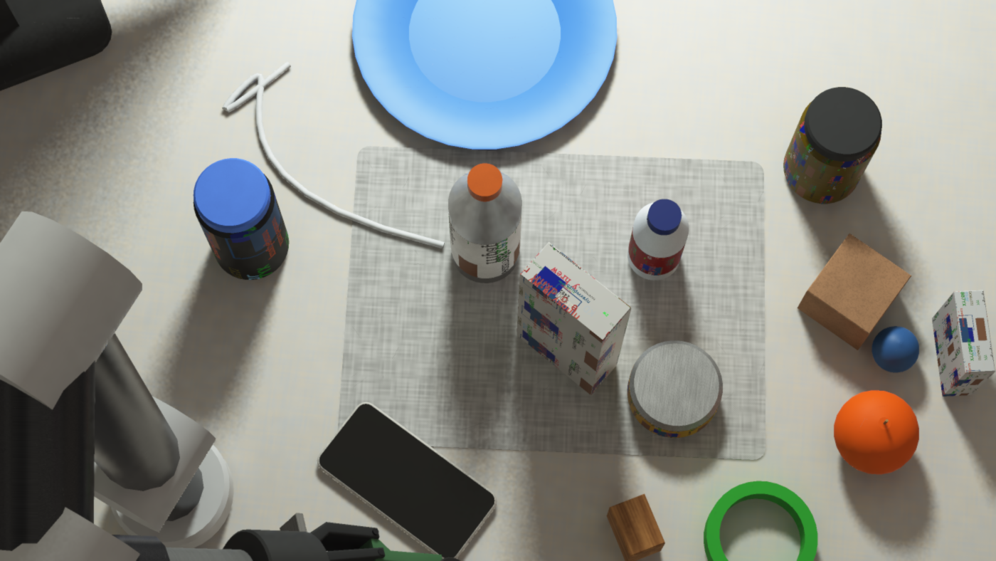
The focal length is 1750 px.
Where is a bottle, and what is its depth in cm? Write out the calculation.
Pixel: (485, 224)
Edges: (449, 223), (521, 223)
Span in pixels = 521 - 449 = 72 px
Physical span: about 6.3 cm
Depth = focal length * physical span / span in pixels = 1750 * 6.3 / 72 = 153.1 cm
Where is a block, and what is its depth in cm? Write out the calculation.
Pixel: (635, 528)
Edges: (616, 536), (655, 520)
Span in pixels = sqrt((655 - 616)^2 + (536 - 520)^2) = 42 px
Physical span: about 3.8 cm
Depth = focal length * physical span / span in pixels = 1750 * 3.8 / 42 = 158.3 cm
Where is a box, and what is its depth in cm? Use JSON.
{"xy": [570, 318], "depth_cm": 145.9}
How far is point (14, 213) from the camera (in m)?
1.671
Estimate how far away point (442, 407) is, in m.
1.613
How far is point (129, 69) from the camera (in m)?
1.719
